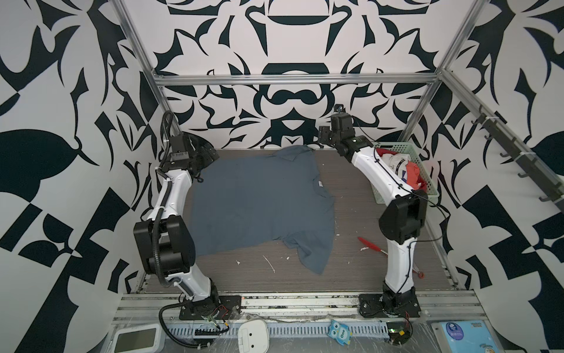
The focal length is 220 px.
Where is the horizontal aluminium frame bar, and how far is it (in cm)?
(155, 75), 93.6 cm
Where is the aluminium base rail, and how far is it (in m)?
(132, 307), 0.767 m
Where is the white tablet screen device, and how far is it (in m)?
(139, 336), 0.858 m
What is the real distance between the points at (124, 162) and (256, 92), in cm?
60.3
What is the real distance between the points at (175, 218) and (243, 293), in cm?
46.5
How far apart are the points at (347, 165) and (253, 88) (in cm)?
60.7
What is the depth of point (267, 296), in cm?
78.1
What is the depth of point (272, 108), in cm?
108.7
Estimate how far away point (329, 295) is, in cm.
78.5
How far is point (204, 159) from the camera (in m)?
0.807
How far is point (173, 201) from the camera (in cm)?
51.7
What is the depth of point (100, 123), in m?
0.679
